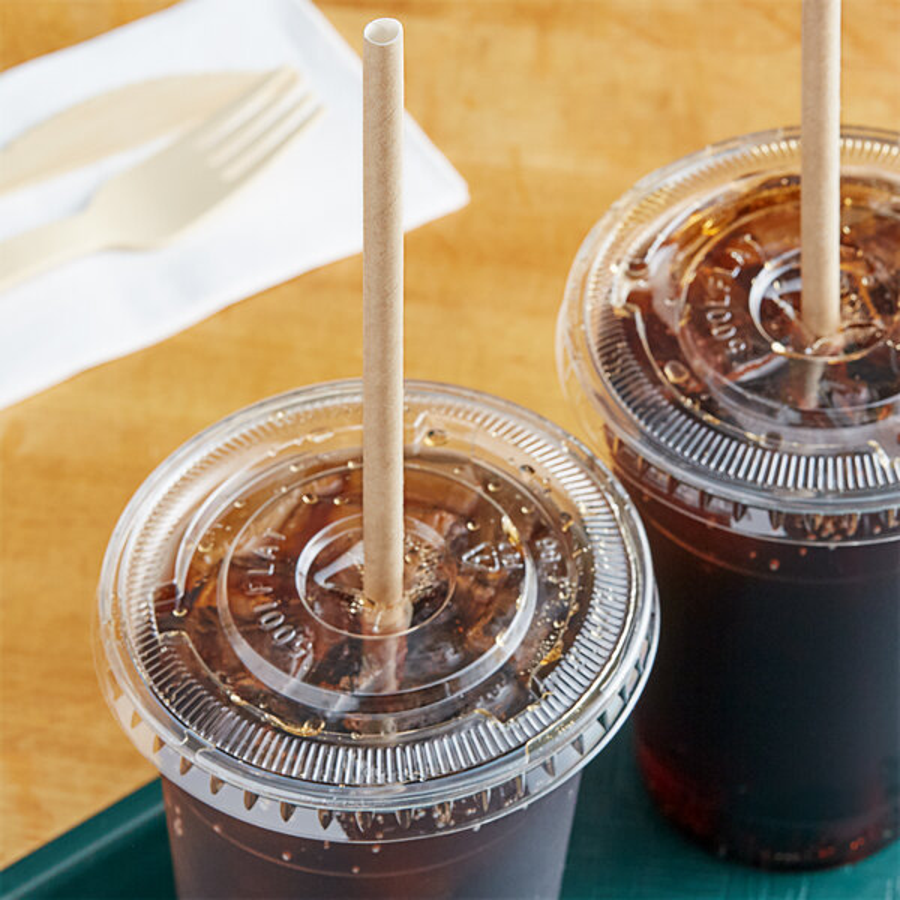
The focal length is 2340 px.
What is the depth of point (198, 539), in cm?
42.2
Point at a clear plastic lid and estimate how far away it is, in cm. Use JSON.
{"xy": [311, 648], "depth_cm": 40.1}
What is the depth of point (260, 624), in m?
0.405
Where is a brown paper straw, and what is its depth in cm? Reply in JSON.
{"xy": [381, 321], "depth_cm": 36.4}
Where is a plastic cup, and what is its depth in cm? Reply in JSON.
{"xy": [756, 489], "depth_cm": 42.8}
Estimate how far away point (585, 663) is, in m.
0.400
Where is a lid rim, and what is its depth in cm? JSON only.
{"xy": [408, 789], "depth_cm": 37.7}
